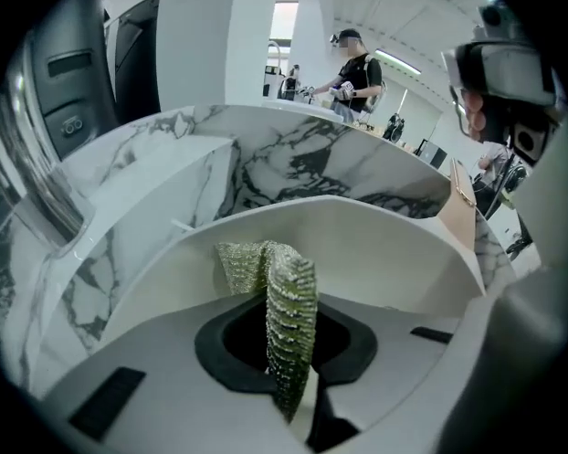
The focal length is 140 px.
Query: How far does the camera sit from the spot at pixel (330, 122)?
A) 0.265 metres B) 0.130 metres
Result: B
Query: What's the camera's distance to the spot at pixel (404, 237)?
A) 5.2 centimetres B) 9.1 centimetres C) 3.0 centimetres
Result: B
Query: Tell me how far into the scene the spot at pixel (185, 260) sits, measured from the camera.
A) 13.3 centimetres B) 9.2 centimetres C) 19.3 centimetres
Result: B
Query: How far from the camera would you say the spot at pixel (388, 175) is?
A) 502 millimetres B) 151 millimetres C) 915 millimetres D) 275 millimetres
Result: B
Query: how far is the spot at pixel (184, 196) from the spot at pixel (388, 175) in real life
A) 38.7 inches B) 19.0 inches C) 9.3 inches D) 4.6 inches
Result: C
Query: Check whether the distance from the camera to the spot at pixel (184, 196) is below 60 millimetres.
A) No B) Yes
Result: A
